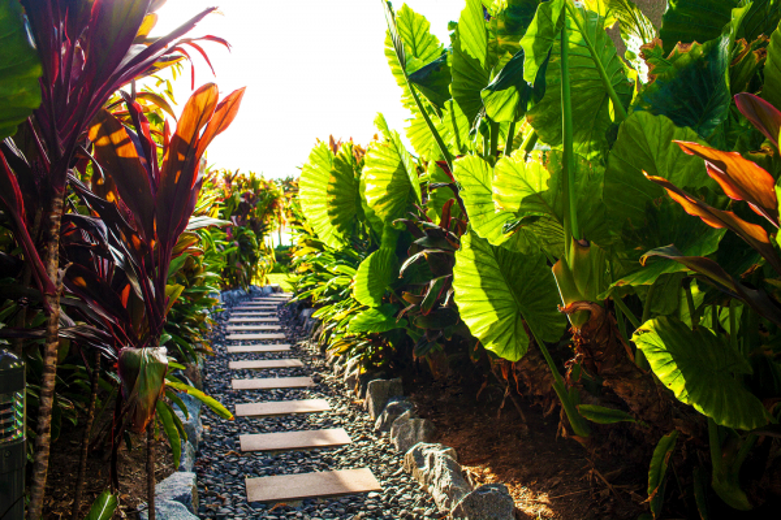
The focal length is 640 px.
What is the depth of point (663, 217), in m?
1.888
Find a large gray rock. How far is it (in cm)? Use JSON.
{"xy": [438, 473], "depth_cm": 288.4}
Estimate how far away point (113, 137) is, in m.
2.069
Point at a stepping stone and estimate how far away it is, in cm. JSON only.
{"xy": [311, 485], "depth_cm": 305.0}
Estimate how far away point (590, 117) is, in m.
2.441
